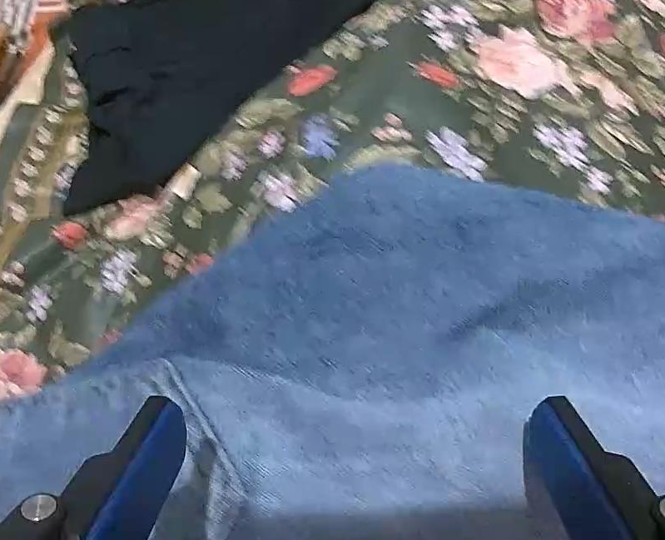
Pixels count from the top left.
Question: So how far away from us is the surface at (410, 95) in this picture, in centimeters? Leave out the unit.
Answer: 23.5

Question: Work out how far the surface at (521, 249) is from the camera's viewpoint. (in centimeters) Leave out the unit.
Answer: 15.9

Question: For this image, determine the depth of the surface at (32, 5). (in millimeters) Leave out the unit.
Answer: 656

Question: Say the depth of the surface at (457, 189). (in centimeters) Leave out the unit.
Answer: 16.6

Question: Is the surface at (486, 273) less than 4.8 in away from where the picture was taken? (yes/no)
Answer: no

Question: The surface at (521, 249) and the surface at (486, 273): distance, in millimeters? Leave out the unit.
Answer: 15

